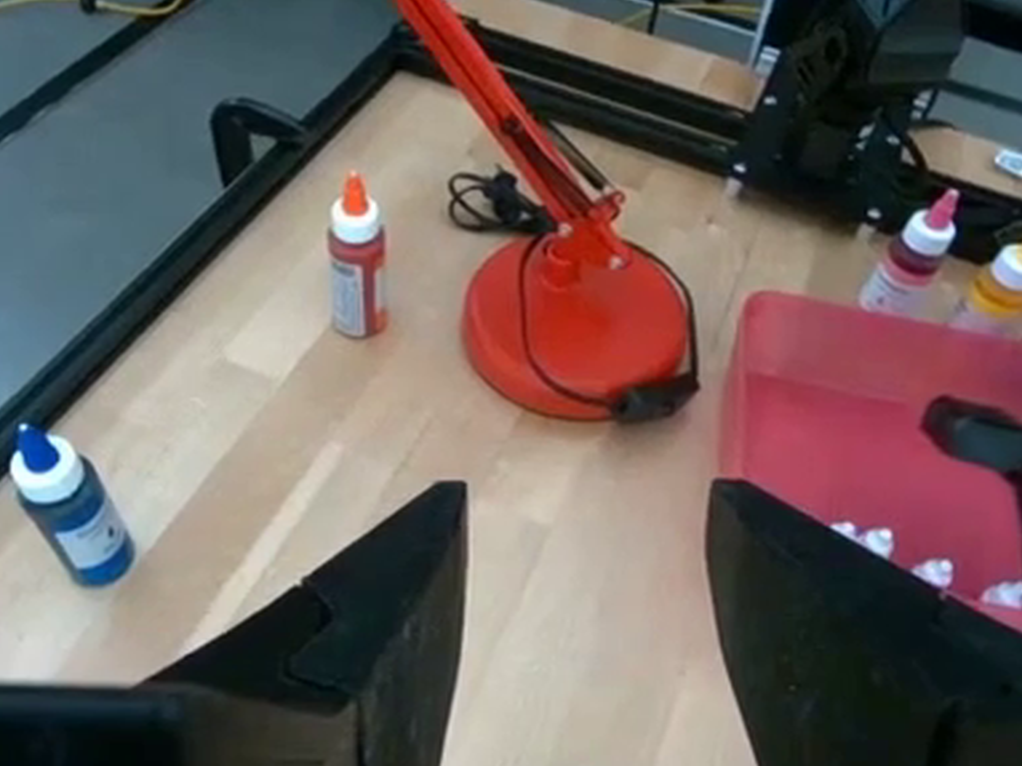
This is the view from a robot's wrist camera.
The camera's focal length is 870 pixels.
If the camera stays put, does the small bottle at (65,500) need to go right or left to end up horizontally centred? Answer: right
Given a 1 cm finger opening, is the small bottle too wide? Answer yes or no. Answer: yes
